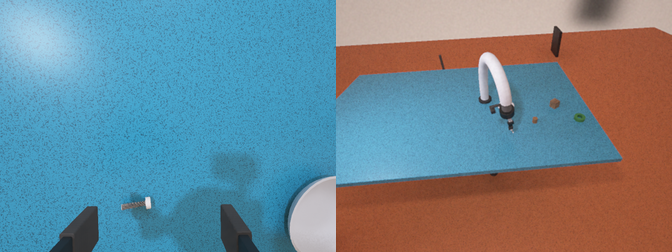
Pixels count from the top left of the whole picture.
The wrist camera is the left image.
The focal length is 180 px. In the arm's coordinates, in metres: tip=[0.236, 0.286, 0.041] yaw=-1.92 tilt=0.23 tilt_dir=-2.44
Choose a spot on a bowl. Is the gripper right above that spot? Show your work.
Bowl: pixel (314, 217)
Spot straight below the gripper: (150, 181)
Offset right in the picture ≈ 0.206 m
Offset up in the picture ≈ -0.069 m
Picture right, in the arm's axes = (cos(yaw), sin(yaw)) = (cos(-1.92), sin(-1.92)) = (-0.342, -0.940)
Picture up, in the arm's axes = (-sin(yaw), cos(yaw)) = (0.940, -0.342)
Move = offset right · picture right + offset up · picture up = 0.206 · (-0.342, -0.940) + (-0.069) · (0.940, -0.342) = (-0.135, -0.170) m
Goal = tip + move = (0.236, 0.286) + (-0.135, -0.170) = (0.101, 0.116) m
Length of the move = √((-0.135)² + (-0.170)²) = 0.217 m
Lined up (within 0.02 m)? 0.217 ≥ 0.02, so no
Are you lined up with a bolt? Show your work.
Bolt: pixel (138, 204)
Spot straight below the gripper: (150, 181)
Offset right in the picture ≈ -0.014 m
Offset up in the picture ≈ -0.019 m
Picture right, in the arm's axes = (cos(yaw), sin(yaw)) = (cos(-1.92), sin(-1.92)) = (-0.342, -0.940)
Picture up, in the arm's axes = (-sin(yaw), cos(yaw)) = (0.940, -0.342)
Move = offset right · picture right + offset up · picture up = -0.014 · (-0.342, -0.940) + (-0.019) · (0.940, -0.342) = (-0.013, 0.020) m
Goal = tip + move = (0.236, 0.286) + (-0.013, 0.020) = (0.223, 0.306) m
Length of the move = √((-0.013)² + 0.020²) = 0.024 m
Lined up (within 0.02 m)? 0.024 ≥ 0.02, so no
